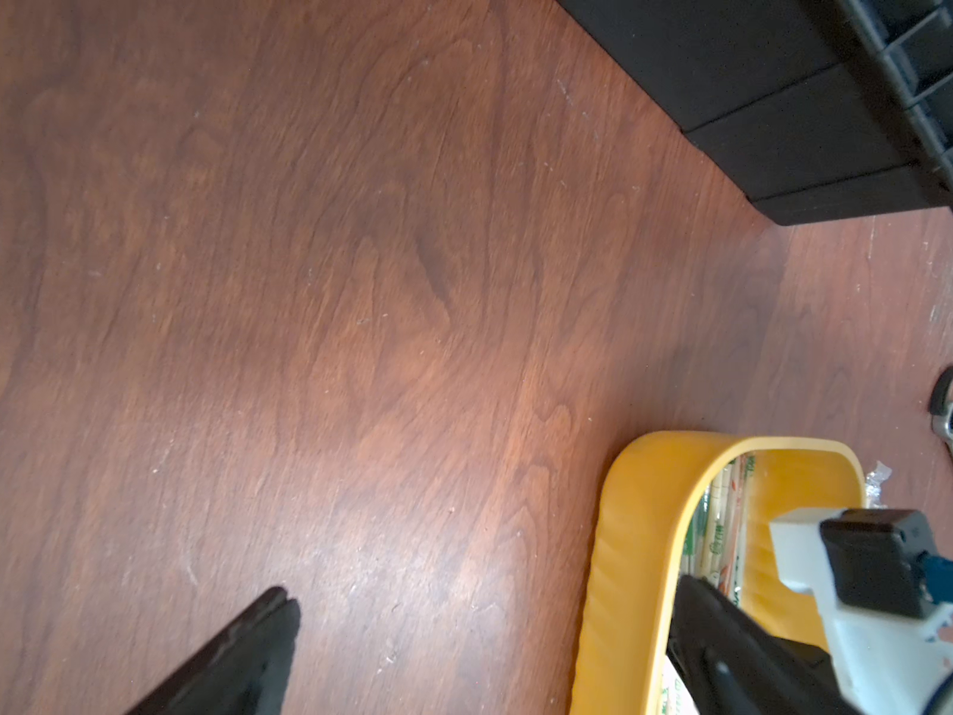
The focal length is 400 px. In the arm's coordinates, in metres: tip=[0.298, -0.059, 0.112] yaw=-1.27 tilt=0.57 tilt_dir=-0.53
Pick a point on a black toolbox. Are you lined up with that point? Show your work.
Black toolbox: at (859, 108)
Spot straight below the gripper: (399, 460)
Gap right in the image: about 0.179 m
Gap up in the image: about 0.145 m
Image right, in the arm's axes = (cos(yaw), sin(yaw)) = (cos(-1.27), sin(-1.27)) = (0.296, -0.955)
Image up, in the arm's axes = (-sin(yaw), cos(yaw)) = (0.955, 0.296)
Move = gap right * image right + gap up * image up = 0.179 * (0.296, -0.955) + 0.145 * (0.955, 0.296) = (0.191, -0.128) m
Goal = tip + move = (0.298, -0.059) + (0.191, -0.128) = (0.489, -0.187) m
Length of the move = sqrt(0.191^2 + (-0.128)^2) = 0.230 m
Lined up (within 0.02 m)? 0.230 >= 0.02, so no
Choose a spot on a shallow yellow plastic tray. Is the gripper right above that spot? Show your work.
Shallow yellow plastic tray: at (807, 472)
Spot straight below the gripper: (399, 460)
Gap right in the image: about 0.248 m
Gap up in the image: about -0.029 m
Image right, in the arm's axes = (cos(yaw), sin(yaw)) = (cos(-1.27), sin(-1.27)) = (0.296, -0.955)
Image up, in the arm's axes = (-sin(yaw), cos(yaw)) = (0.955, 0.296)
Move = gap right * image right + gap up * image up = 0.248 * (0.296, -0.955) + (-0.029) * (0.955, 0.296) = (0.046, -0.245) m
Goal = tip + move = (0.298, -0.059) + (0.046, -0.245) = (0.344, -0.304) m
Length of the move = sqrt(0.046^2 + (-0.245)^2) = 0.249 m
Lined up (within 0.02 m)? 0.249 >= 0.02, so no
